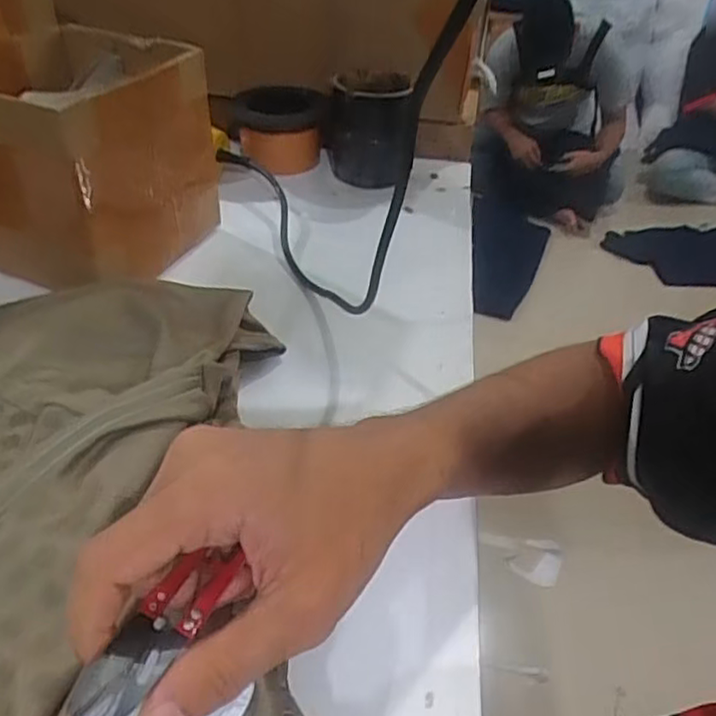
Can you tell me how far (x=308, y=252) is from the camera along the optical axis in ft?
1.89

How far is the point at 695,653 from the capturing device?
41.77 inches

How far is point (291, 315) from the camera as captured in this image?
509 millimetres

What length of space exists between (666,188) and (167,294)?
2.43 m

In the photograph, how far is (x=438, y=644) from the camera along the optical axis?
0.32m

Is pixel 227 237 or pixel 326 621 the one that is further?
pixel 227 237

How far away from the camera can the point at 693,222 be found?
2279 mm

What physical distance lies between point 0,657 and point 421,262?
0.50 metres

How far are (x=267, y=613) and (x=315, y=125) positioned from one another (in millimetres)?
529

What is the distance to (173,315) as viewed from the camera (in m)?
0.43

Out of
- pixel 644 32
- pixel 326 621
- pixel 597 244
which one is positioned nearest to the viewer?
pixel 326 621

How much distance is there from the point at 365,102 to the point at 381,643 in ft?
1.59

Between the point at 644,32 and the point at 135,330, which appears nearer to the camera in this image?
the point at 135,330

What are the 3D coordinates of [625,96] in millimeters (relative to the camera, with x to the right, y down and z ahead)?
(924, -900, 2257)

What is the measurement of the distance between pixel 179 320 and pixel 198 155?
8.36 inches

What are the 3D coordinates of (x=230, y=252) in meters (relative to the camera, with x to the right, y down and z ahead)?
(-0.113, -0.094, 0.581)

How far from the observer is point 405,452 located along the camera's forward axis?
0.28 meters

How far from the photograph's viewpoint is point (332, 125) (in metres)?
0.65

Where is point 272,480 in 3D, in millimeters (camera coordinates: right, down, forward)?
(-30, 43, 231)

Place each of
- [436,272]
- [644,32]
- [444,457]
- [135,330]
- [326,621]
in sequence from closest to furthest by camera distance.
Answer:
[326,621] → [444,457] → [135,330] → [436,272] → [644,32]

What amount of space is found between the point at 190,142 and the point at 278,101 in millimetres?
178

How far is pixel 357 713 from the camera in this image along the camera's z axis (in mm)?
291
